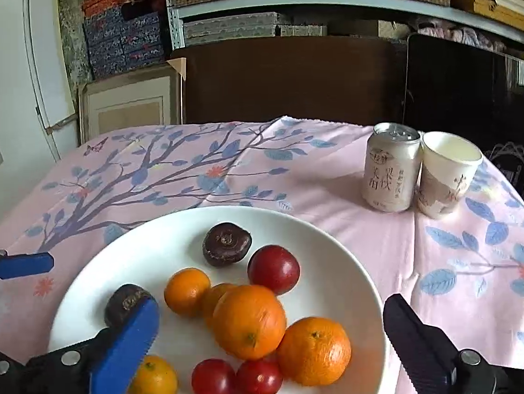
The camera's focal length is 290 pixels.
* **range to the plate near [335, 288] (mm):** 218
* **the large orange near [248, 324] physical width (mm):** 43
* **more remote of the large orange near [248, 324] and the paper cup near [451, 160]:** paper cup
